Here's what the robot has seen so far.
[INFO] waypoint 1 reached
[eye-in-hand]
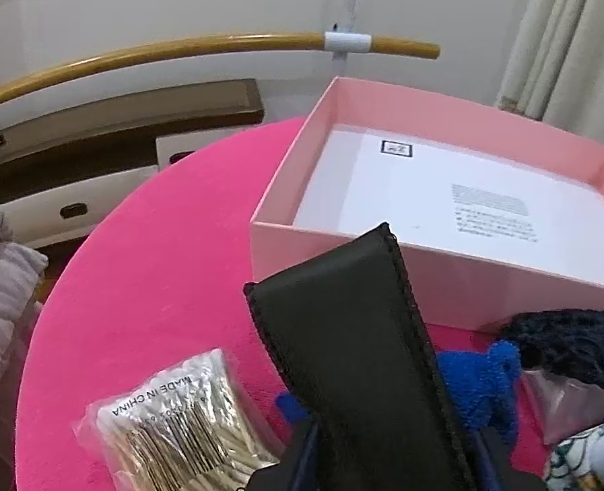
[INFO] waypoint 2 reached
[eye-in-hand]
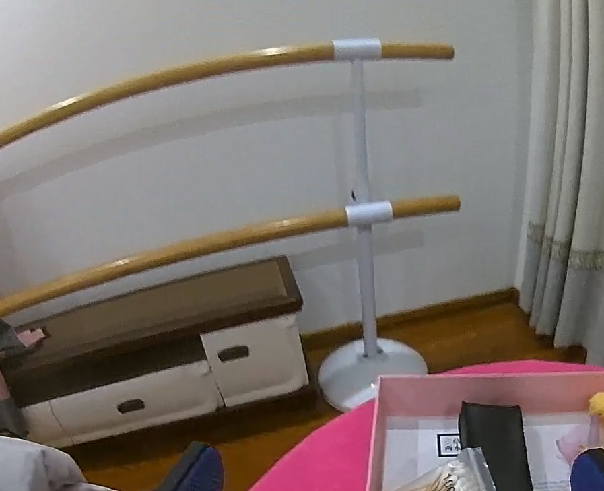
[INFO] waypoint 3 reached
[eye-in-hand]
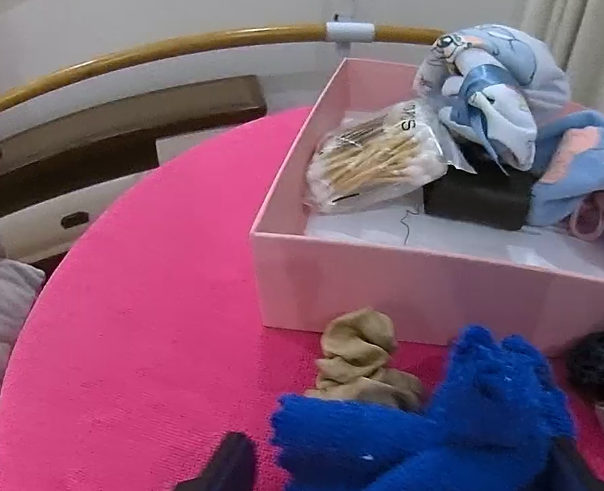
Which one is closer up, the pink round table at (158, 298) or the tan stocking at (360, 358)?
the tan stocking

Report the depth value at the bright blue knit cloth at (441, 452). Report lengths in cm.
approx. 9 cm

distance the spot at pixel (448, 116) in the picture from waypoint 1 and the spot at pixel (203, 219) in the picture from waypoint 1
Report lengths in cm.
approx. 30 cm

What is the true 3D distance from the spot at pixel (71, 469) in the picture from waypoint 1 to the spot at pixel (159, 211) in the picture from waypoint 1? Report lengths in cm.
approx. 23 cm

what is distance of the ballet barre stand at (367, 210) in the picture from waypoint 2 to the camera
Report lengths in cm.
approx. 117 cm

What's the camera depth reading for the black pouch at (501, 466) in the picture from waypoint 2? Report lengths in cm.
approx. 29 cm

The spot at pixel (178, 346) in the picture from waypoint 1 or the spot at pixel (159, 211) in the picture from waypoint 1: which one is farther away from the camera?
the spot at pixel (159, 211) in the picture from waypoint 1

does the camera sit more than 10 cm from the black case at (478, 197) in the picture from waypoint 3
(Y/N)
Y

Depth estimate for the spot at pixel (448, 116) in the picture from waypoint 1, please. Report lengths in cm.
approx. 46 cm

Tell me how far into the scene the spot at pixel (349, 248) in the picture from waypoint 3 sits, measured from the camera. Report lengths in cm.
approx. 13 cm

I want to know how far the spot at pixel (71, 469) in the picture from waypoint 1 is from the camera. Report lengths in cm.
approx. 20 cm

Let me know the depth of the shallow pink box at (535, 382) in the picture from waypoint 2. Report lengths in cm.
approx. 36 cm

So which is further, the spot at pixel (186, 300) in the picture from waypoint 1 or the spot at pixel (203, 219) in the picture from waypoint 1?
the spot at pixel (203, 219) in the picture from waypoint 1

